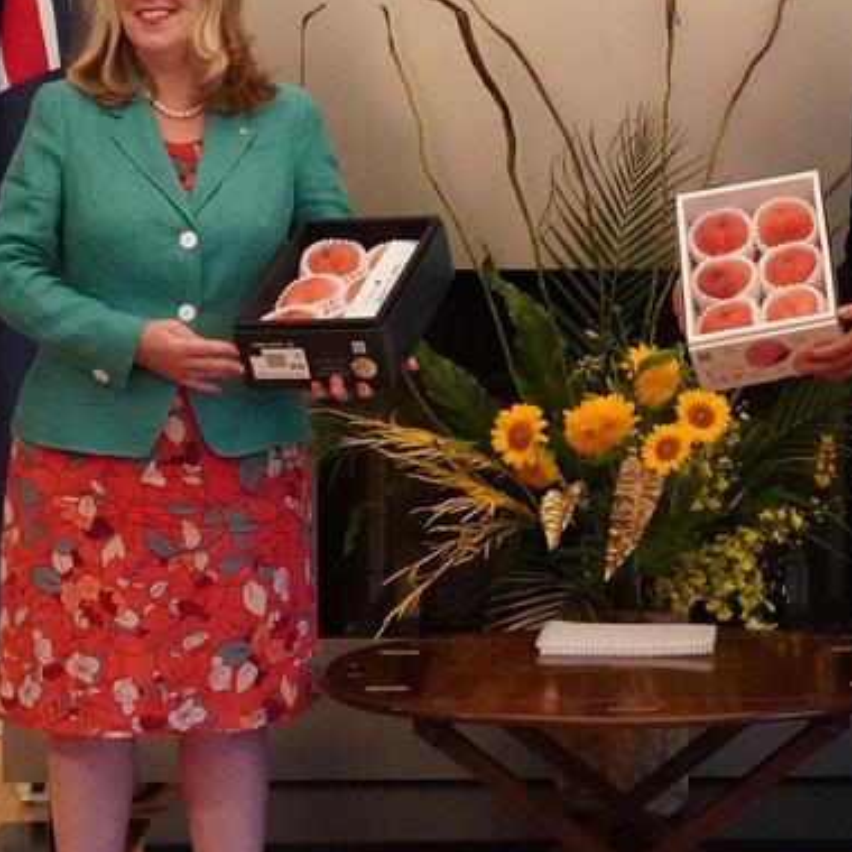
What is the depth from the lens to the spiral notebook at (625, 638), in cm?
315.8
